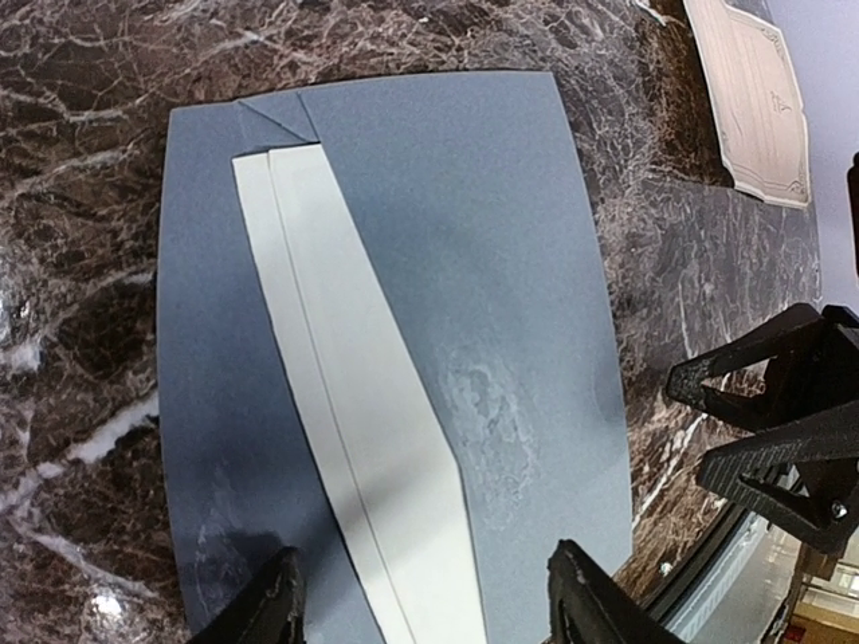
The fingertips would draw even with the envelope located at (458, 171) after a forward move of 72 mm.
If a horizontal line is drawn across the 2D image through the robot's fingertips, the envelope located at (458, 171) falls above it.
